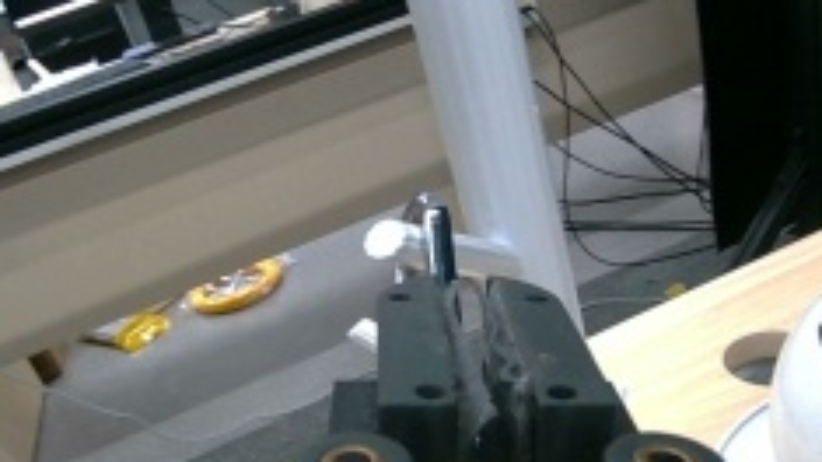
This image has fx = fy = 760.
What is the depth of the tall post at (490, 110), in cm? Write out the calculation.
Actual span: about 2.1 cm
Edge pixels: (437, 122), (536, 100)
Span in pixels = sqrt((536 - 437)^2 + (122 - 100)^2) = 101 px
Distance from the camera = focal length * actual span / span in pixels = 760 * 2.1 / 101 = 15.8 cm
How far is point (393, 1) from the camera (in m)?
1.057
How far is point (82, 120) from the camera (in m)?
0.832
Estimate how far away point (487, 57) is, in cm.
14.8
